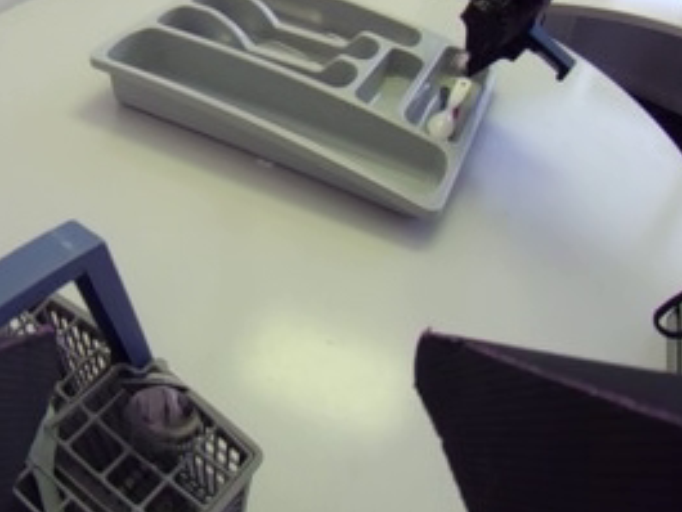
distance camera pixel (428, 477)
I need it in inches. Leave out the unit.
13.8
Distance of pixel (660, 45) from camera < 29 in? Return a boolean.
False
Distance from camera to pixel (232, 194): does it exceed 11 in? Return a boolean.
True
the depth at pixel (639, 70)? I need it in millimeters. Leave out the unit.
1925
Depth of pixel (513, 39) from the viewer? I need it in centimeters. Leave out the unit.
51.4
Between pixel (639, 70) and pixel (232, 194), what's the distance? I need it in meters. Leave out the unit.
1.998
